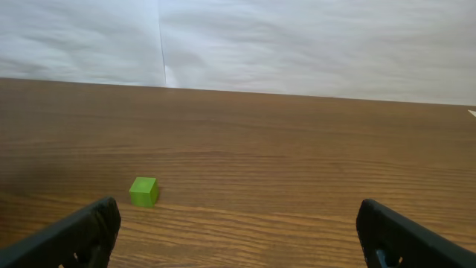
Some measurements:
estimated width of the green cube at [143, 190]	3.6 cm.
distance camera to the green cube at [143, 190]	30.2 cm.
